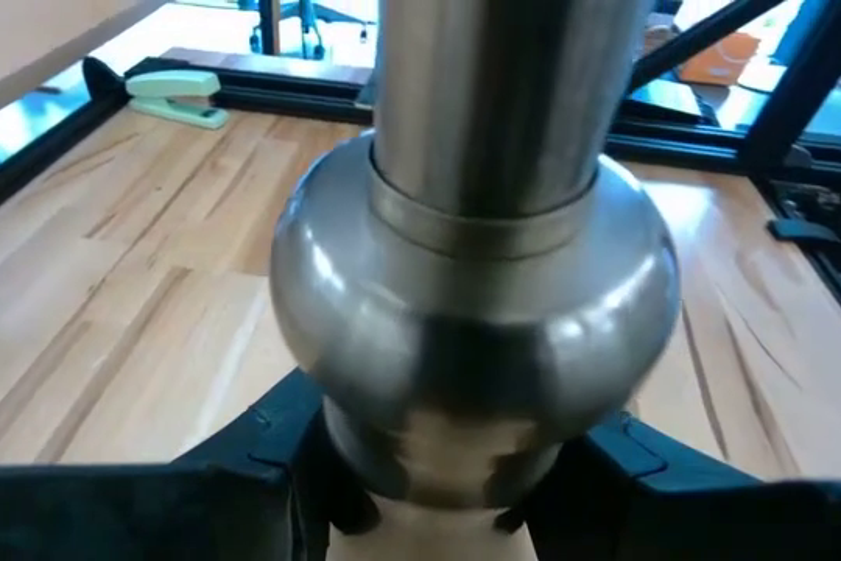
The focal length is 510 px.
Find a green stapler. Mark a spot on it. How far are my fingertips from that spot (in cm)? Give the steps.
Where the fingertips would meet: pixel (409, 373), depth ~ 11.0 cm
Green stapler: pixel (168, 92), depth ~ 60.3 cm
Ahead = object depth - fingertip depth = 60.3 - 11.0 = 49.3 cm
Right of the fingertips ~ -24.3 cm
Down from the fingertips ~ -25.1 cm
Total distance = sqrt(ahead**2 + right**2 + down**2) = sqrt(49.3**2 + (-24.3)**2 + (-25.1)**2) = 60.4 cm
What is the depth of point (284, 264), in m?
0.064
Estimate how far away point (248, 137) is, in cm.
59.7
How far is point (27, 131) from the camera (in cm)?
51.6
